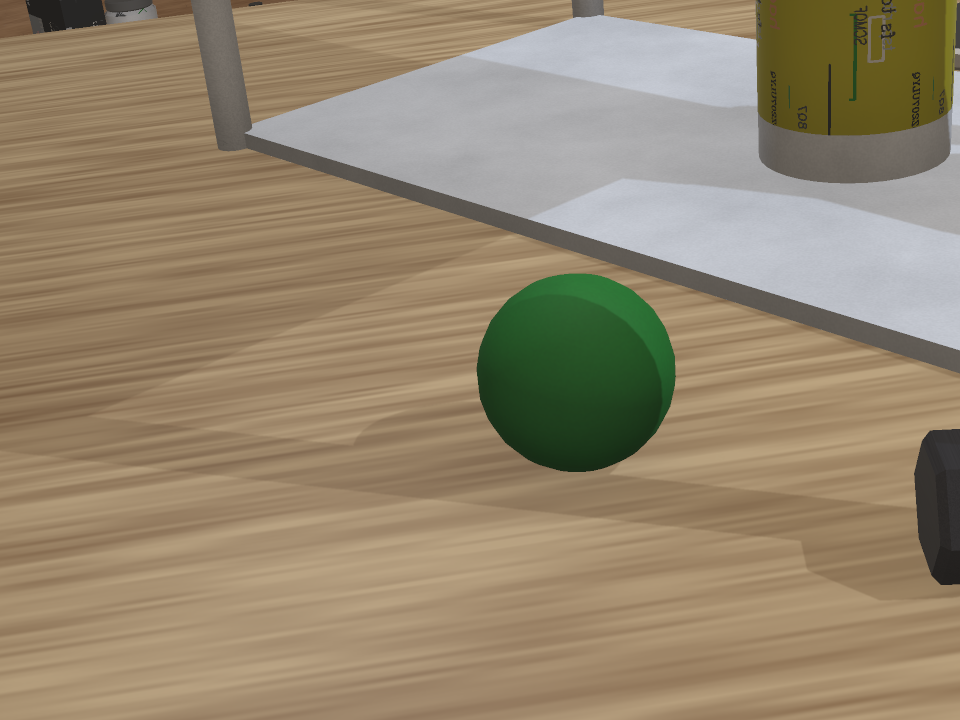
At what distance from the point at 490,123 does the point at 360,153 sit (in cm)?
5.0

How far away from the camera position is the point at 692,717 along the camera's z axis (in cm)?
25.5

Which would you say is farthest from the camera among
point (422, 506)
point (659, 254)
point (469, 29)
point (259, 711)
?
point (469, 29)

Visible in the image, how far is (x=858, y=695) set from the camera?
0.839ft

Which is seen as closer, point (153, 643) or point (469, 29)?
point (153, 643)

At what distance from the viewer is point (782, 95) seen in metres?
0.455

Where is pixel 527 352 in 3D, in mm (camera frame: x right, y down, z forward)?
(10, -2, 309)

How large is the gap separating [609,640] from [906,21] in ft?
0.776

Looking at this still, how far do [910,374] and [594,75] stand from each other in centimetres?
26.2

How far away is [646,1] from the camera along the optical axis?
2.320ft

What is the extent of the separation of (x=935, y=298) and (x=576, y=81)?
0.235 meters

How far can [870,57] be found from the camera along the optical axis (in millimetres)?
436

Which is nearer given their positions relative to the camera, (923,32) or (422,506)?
(422,506)

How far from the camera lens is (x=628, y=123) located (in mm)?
527

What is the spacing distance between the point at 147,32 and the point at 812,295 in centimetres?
46.8

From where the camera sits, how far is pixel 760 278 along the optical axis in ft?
1.307

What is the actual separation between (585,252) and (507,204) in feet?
0.128

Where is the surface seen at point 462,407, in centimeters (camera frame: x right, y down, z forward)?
(-0.4, 1.1, 36.3)

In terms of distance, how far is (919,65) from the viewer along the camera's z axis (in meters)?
0.440

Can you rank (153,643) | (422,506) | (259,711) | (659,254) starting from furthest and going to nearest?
(659,254), (422,506), (153,643), (259,711)

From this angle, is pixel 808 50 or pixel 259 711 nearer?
pixel 259 711

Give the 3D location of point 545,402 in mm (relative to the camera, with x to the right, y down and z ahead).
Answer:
(13, 9, 307)

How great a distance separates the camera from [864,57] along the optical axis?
1.431 feet
